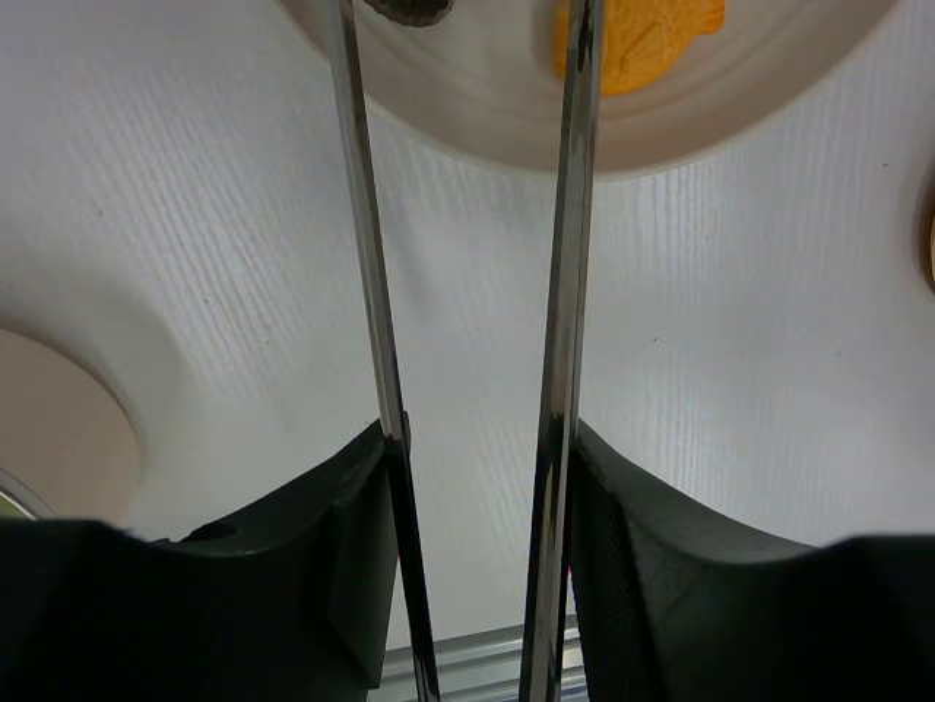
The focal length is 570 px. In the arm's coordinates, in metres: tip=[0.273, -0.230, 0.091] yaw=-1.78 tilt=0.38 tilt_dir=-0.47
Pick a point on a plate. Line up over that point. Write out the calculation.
Plate: pixel (472, 81)
Spot straight below the gripper: (459, 304)
Error right in the image ≈ 0.006 m
Error up in the image ≈ 0.078 m
Image right, in the arm's axes = (cos(yaw), sin(yaw)) = (cos(-1.78), sin(-1.78)) = (-0.208, -0.978)
Image up, in the arm's axes = (-sin(yaw), cos(yaw)) = (0.978, -0.208)
Move = error right × image right + error up × image up = 0.006 × (-0.208, -0.978) + 0.078 × (0.978, -0.208) = (0.075, -0.022) m
New position = tip + move = (0.273, -0.230) + (0.075, -0.022) = (0.348, -0.252) m
Distance to move = √(0.075² + (-0.022)²) = 0.078 m
Lined up before the move (within 0.02 m)? 0.078 ≥ 0.02, so no
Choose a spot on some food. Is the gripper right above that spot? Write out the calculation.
Food: pixel (647, 32)
Spot straight below the gripper: (459, 304)
Error right in the image ≈ 0.053 m
Error up in the image ≈ 0.090 m
Image right, in the arm's axes = (cos(yaw), sin(yaw)) = (cos(-1.78), sin(-1.78)) = (-0.208, -0.978)
Image up, in the arm's axes = (-sin(yaw), cos(yaw)) = (0.978, -0.208)
Move = error right × image right + error up × image up = 0.053 × (-0.208, -0.978) + 0.090 × (0.978, -0.208) = (0.077, -0.071) m
New position = tip + move = (0.273, -0.230) + (0.077, -0.071) = (0.350, -0.301) m
Distance to move = √(0.077² + (-0.071)²) = 0.105 m
Lined up (within 0.02 m)? 0.105 ≥ 0.02, so no
